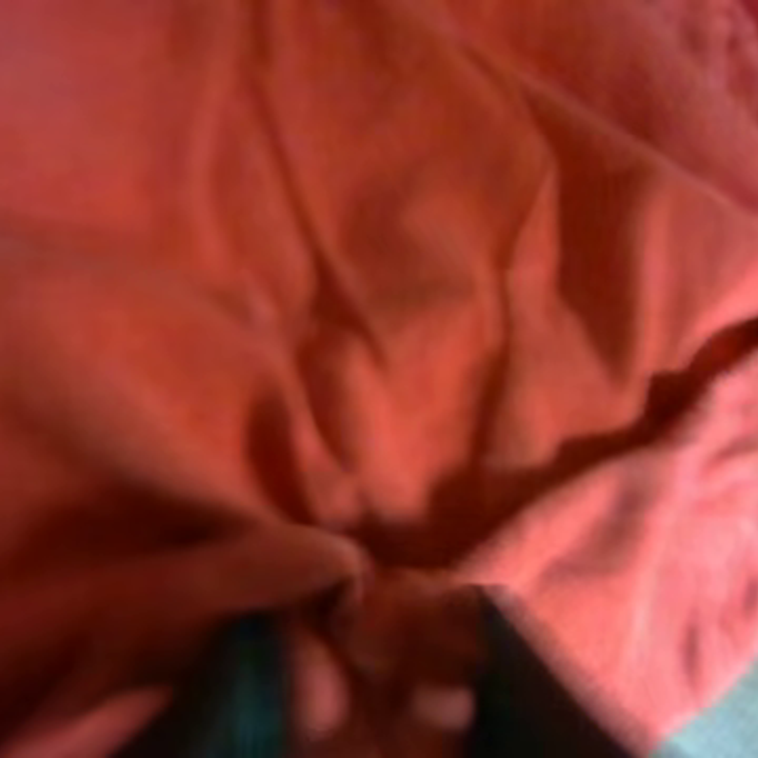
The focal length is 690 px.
What is the separation between the fingertips and the orange-red fabric seen at [316, 312], in meters? Answer: 0.055 meters
